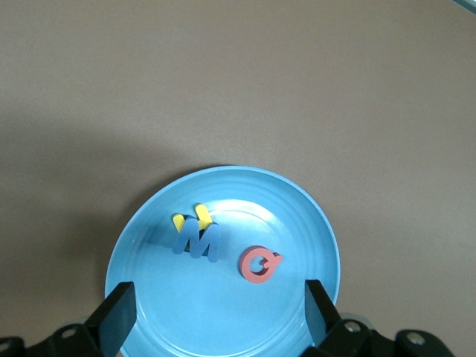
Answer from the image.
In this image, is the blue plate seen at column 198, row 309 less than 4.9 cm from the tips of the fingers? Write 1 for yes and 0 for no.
0
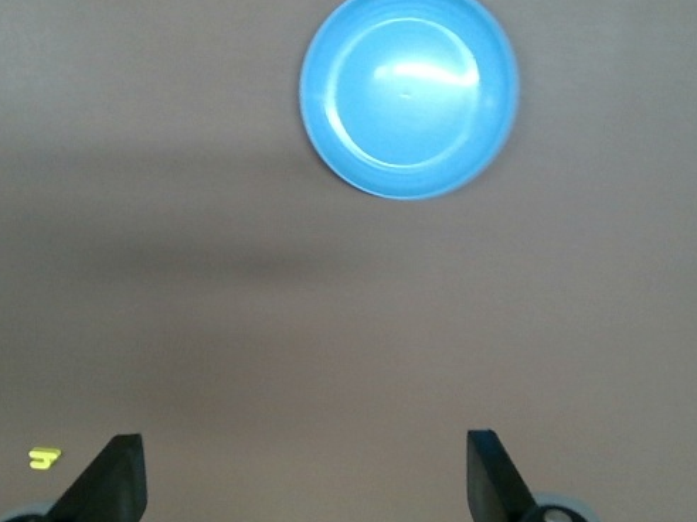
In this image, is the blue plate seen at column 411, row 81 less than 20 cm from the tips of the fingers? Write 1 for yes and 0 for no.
0
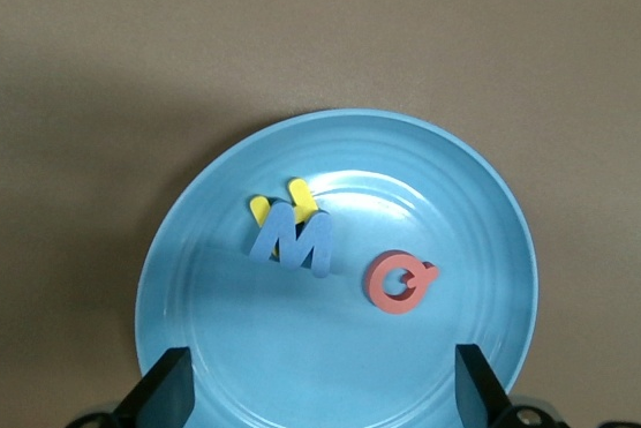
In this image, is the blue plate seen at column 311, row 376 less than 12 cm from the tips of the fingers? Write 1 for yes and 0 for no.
1
